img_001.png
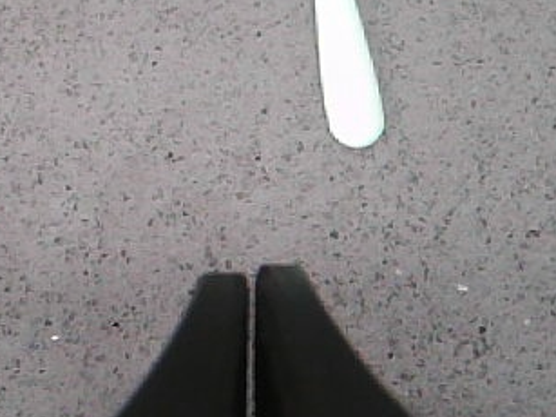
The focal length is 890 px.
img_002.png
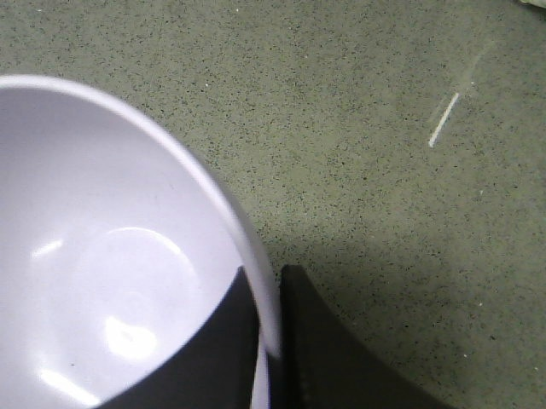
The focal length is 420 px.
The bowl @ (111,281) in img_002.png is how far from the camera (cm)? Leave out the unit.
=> 14.8
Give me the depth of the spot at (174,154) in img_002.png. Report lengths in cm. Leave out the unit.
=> 9.4
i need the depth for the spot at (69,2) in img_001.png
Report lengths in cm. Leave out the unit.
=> 35.2
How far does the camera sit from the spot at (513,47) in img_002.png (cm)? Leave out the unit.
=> 50.1
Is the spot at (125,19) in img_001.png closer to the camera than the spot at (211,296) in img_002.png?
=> No
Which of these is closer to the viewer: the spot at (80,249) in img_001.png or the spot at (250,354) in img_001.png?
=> spot at (250,354) in img_001.png
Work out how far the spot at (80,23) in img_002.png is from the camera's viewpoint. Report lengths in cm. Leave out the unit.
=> 52.1
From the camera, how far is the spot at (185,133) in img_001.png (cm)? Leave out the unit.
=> 33.9
